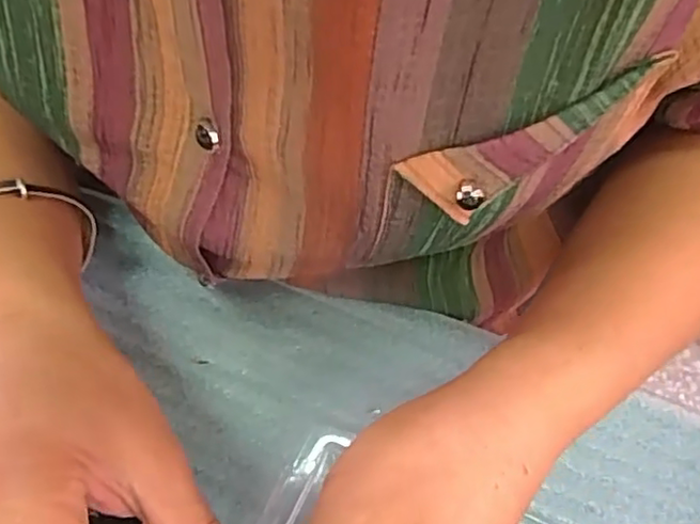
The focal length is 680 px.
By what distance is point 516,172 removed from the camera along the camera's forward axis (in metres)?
0.231

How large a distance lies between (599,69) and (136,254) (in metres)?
0.246

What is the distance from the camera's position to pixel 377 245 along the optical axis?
27.0cm

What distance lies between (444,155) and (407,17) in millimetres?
45

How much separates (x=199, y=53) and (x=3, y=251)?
109 mm

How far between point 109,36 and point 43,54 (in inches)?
1.07

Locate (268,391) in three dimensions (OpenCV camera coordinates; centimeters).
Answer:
(-4.1, 6.6, 33.6)

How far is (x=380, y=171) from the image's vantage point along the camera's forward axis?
236 mm

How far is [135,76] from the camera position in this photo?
0.246m

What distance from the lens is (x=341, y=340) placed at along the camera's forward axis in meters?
0.346

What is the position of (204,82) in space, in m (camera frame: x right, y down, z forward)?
(-0.046, -0.056, 0.233)

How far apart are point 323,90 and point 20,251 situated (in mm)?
132

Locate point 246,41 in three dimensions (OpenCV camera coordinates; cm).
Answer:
(-3.1, -6.5, 22.1)

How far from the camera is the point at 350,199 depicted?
0.820ft

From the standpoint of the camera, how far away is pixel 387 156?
0.231 metres

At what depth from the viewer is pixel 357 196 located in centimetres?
24.8

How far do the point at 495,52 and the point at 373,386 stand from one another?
0.178 m

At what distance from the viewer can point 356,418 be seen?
0.329 m
